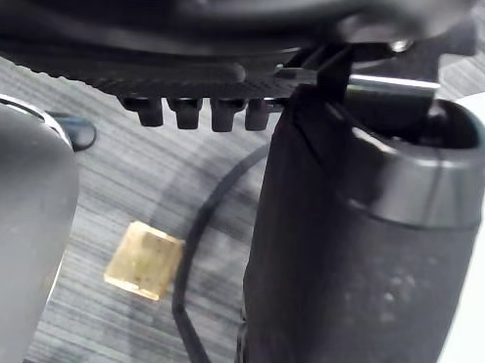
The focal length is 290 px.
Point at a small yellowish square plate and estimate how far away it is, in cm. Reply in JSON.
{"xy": [146, 259], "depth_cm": 59.5}
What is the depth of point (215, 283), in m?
0.631
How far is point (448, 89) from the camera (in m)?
0.844
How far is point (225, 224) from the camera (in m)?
0.642
